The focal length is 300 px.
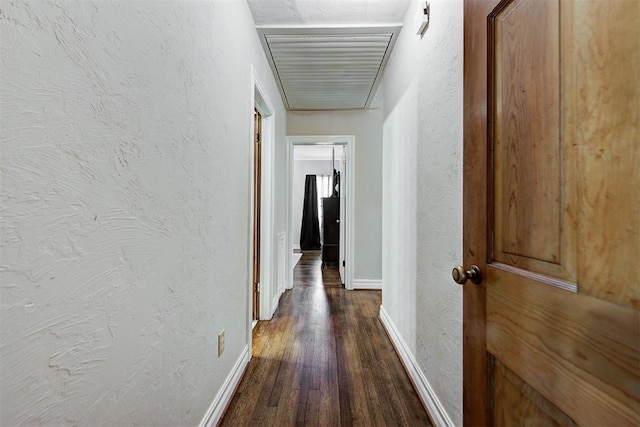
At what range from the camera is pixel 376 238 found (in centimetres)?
396

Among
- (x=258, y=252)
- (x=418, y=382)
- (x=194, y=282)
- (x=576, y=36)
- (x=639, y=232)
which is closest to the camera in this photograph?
(x=639, y=232)

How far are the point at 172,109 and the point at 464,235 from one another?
3.48 ft

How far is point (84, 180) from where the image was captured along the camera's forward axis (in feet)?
2.14

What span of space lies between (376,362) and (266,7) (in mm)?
2485

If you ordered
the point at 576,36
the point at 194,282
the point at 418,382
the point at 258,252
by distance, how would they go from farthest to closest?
the point at 258,252, the point at 418,382, the point at 194,282, the point at 576,36

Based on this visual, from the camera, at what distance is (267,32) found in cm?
222

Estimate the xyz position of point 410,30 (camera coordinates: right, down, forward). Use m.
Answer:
(0.58, -1.17, 1.94)

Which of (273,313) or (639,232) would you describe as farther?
(273,313)

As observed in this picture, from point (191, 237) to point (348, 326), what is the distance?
194 centimetres

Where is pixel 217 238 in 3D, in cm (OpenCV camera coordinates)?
(-49, 12, 146)

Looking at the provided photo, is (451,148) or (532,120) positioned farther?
(451,148)

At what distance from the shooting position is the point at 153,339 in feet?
3.02

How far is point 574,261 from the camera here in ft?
1.93

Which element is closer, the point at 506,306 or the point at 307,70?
the point at 506,306

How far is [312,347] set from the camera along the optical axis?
90.6 inches

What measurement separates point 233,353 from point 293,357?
0.55 m

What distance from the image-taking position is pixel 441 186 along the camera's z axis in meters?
1.44

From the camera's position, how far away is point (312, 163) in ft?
27.9

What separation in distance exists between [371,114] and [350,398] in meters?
3.24

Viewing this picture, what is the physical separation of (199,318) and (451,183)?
1.21 metres

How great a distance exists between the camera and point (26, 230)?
53 centimetres

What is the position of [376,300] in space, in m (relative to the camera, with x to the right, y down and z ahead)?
(0.65, 0.99, 3.48)
